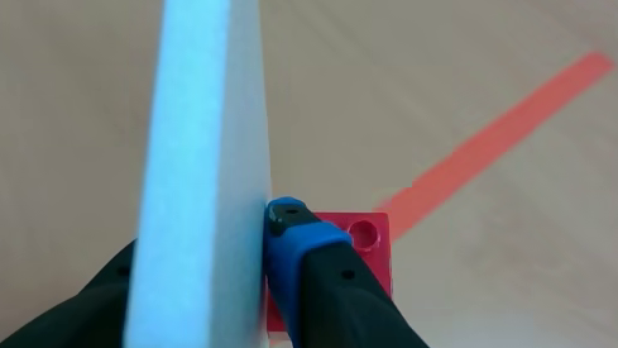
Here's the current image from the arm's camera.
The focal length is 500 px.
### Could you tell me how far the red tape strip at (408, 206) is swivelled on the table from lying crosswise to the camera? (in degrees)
41 degrees.

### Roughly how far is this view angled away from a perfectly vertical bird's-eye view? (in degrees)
36 degrees.

